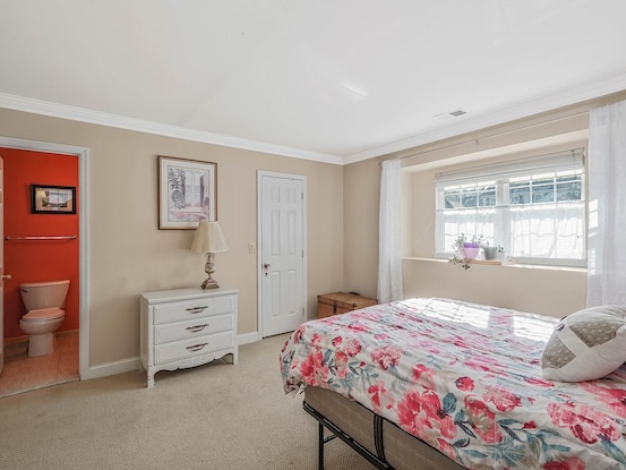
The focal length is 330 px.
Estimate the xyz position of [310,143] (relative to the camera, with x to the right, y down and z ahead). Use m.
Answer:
(-0.02, -1.15, 4.17)

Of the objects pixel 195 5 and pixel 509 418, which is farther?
pixel 195 5

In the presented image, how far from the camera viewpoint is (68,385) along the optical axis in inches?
119

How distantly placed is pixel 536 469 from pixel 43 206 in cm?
550

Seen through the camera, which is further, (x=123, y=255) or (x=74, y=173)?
(x=74, y=173)

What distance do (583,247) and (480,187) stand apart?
46.3 inches

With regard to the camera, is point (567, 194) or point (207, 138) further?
point (207, 138)

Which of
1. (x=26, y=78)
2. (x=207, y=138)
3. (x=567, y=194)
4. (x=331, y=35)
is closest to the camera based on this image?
(x=331, y=35)

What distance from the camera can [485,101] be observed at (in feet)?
9.24

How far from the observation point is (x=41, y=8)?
174 centimetres

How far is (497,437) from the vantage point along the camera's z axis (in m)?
1.12

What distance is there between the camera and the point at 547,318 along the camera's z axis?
2227mm

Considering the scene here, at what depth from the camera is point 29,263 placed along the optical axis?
432 centimetres

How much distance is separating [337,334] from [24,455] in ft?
6.72

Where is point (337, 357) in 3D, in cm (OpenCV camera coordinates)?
(14, 68, 185)

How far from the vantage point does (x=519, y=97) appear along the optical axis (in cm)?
274

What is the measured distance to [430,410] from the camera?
1338mm

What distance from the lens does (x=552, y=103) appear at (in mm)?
2709

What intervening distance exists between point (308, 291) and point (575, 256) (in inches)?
121

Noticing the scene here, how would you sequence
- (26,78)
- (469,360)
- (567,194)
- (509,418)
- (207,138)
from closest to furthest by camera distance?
(509,418) → (469,360) → (26,78) → (567,194) → (207,138)

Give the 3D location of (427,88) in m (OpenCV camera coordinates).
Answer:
(0.90, -1.15, 2.58)

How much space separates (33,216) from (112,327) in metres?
2.26

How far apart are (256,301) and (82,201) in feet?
6.94
